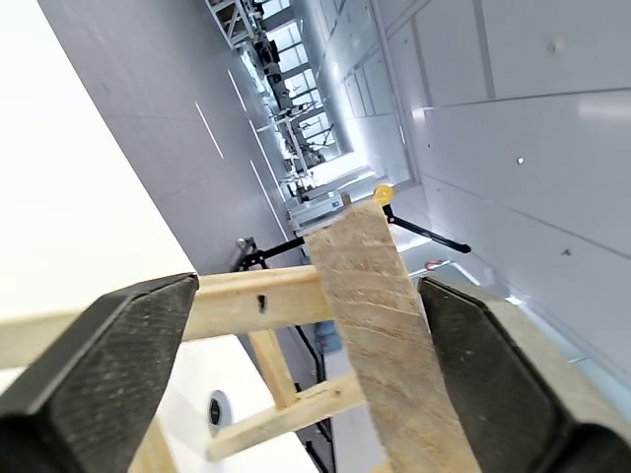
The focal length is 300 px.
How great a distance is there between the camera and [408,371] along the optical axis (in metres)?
0.089

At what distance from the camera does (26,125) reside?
0.257 metres

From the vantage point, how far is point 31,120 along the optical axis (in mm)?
264

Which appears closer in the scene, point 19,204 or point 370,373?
point 370,373

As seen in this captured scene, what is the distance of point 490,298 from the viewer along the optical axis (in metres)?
0.072

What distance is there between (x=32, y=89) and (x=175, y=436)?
1.172 feet

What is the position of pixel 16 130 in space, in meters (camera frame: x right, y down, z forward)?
(-0.251, -0.108, 0.247)

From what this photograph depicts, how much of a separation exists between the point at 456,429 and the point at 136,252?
349 millimetres

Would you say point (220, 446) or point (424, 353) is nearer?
point (424, 353)

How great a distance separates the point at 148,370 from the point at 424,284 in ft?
0.254

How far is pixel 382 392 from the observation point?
0.097 metres

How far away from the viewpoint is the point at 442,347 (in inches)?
3.19

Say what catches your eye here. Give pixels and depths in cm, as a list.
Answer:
- leg [380, 315]: 9.2 cm

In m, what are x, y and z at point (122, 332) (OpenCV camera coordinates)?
(-0.040, 0.015, 0.063)

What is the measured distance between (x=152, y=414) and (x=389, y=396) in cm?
6.8

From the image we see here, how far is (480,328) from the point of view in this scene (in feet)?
0.216

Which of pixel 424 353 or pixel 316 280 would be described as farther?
pixel 316 280

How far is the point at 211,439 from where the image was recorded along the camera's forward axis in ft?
1.115
